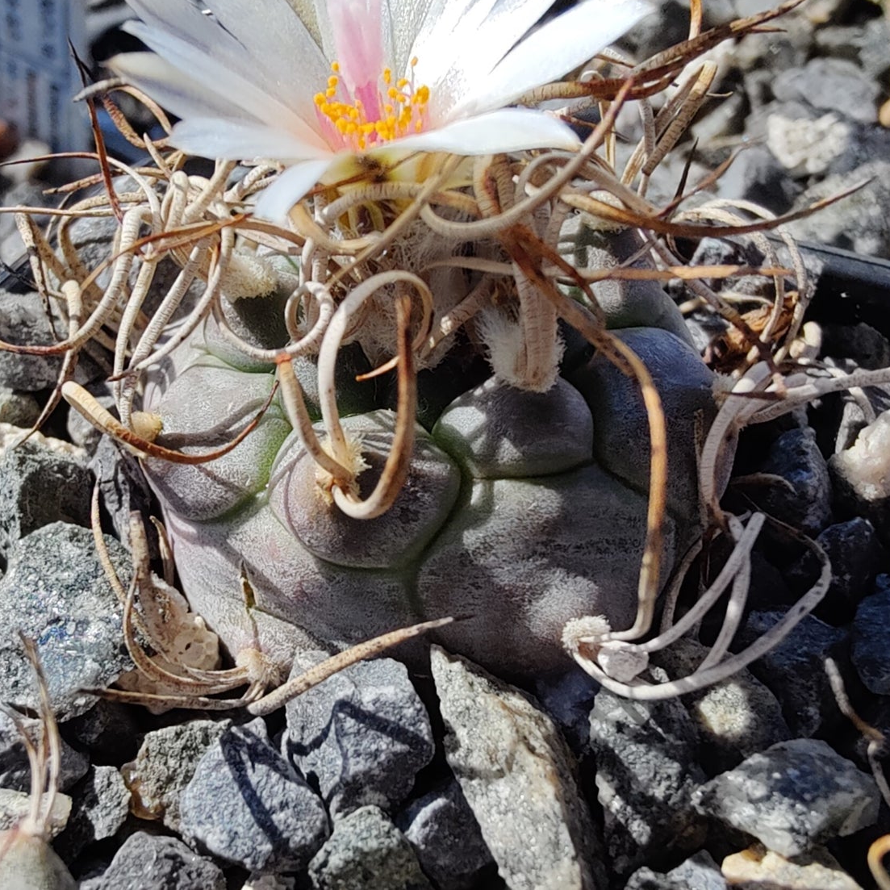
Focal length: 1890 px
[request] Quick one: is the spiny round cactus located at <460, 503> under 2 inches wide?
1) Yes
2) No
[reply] 1
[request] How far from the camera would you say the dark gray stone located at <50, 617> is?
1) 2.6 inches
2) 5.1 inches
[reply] 2
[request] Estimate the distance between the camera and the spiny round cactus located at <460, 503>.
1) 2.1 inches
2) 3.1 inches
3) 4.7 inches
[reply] 3
